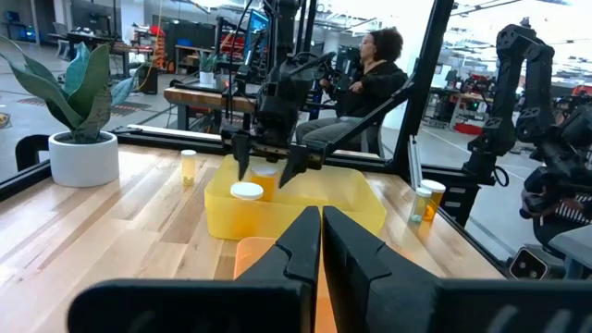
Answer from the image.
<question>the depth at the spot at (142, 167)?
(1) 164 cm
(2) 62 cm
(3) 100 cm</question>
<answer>(2)</answer>
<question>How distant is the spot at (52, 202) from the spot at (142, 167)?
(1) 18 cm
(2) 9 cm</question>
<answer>(1)</answer>
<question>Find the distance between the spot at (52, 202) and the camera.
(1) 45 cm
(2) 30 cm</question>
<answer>(1)</answer>
